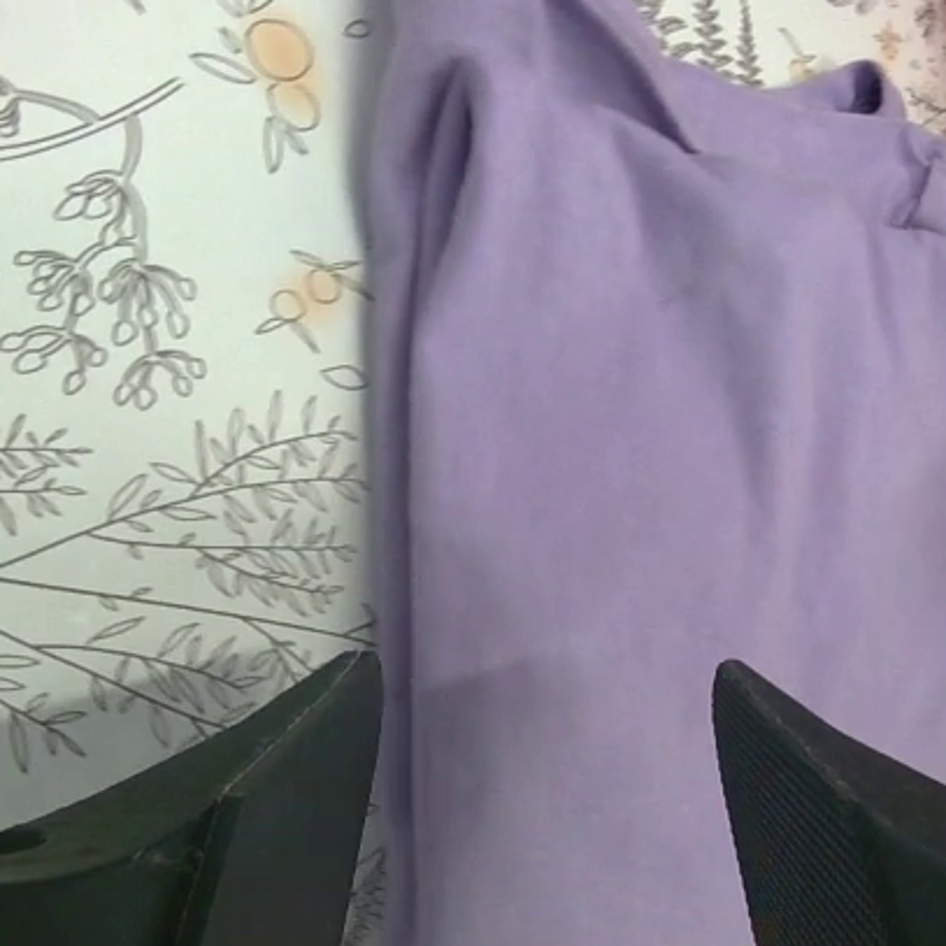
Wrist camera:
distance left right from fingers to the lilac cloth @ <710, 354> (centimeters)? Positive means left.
-3.7
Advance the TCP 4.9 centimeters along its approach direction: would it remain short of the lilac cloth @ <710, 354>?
yes
